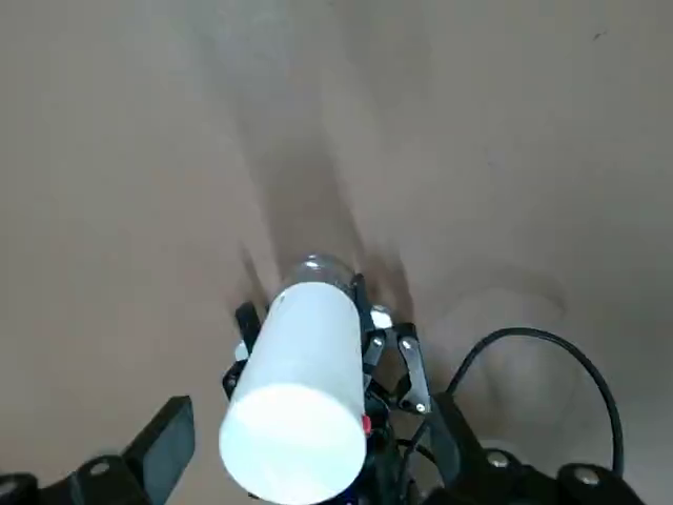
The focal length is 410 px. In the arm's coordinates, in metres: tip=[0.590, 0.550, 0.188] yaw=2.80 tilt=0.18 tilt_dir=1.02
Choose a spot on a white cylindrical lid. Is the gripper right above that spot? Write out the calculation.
White cylindrical lid: pixel (292, 442)
Where the gripper would land: (316, 393)
Error right in the image ≈ -0.009 m
Error up in the image ≈ -0.017 m
Image right, in the arm's axes = (cos(yaw), sin(yaw)) = (cos(2.80), sin(2.80)) = (-0.942, 0.335)
Image up, in the arm's axes = (-sin(yaw), cos(yaw)) = (-0.335, -0.942)
Move = error right × image right + error up × image up = -0.009 × (-0.942, 0.335) + (-0.017) × (-0.335, -0.942) = (0.014, 0.013) m
Target = tip + move = (0.590, 0.550) + (0.014, 0.013) = (0.604, 0.563) m
Length of the move = √(0.014² + 0.013²) = 0.019 m
Lined up (within 0.02 m)? 0.019 < 0.02, so yes
